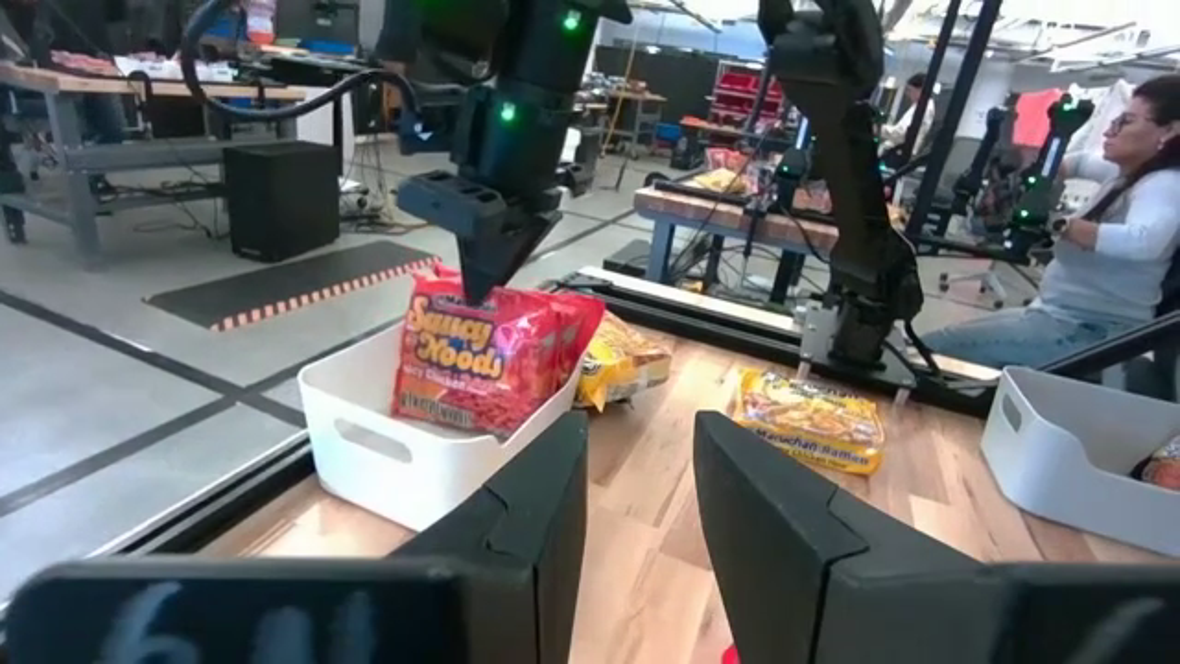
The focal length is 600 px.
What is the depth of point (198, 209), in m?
3.699
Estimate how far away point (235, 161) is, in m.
3.102
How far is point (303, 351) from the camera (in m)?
2.399
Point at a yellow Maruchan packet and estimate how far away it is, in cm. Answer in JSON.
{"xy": [817, 423], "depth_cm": 52.6}
